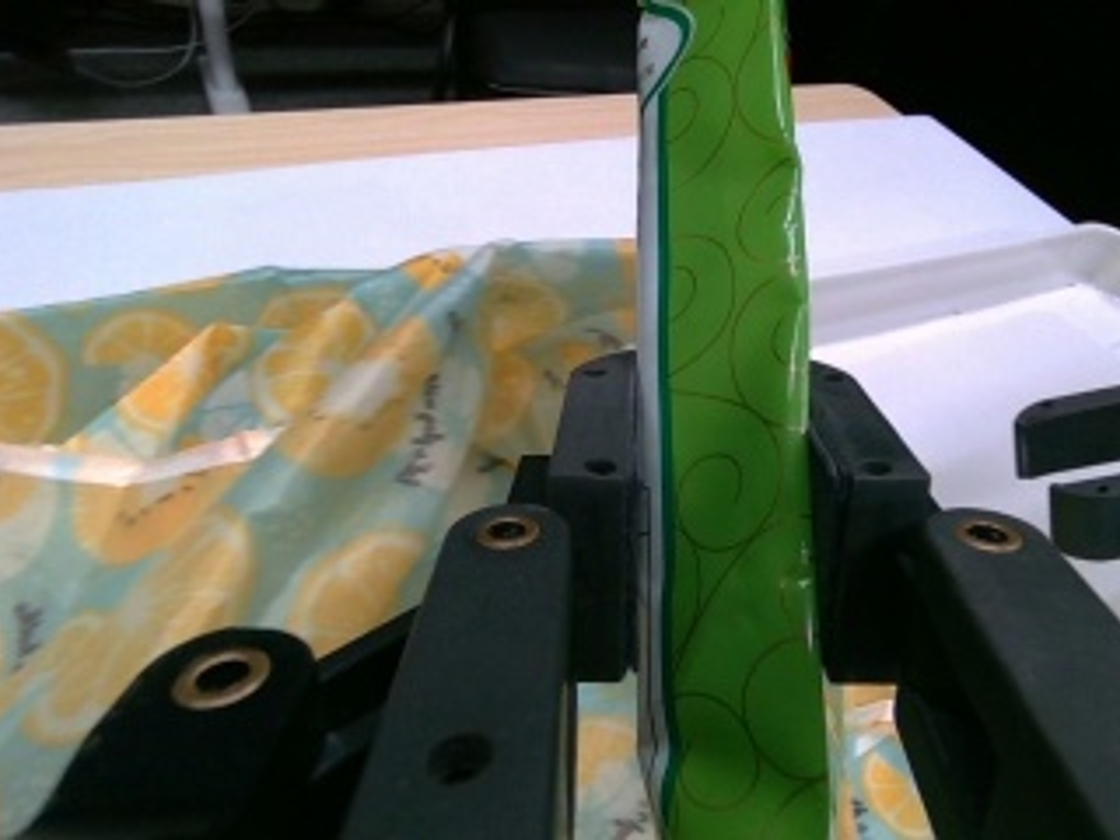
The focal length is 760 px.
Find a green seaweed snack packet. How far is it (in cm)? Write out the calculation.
Pixel: (733, 673)
Edges: (646, 424), (807, 416)
Span in the image = √((807 − 646)² + (424 − 416)²) = 161 px
Real span ≈ 1.9 cm
Distance = focal length × real span ÷ span in the image = 760 × 1.9 ÷ 161 = 9.0 cm
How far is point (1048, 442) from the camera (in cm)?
23.0
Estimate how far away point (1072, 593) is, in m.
0.066
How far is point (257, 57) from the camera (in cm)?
170.9
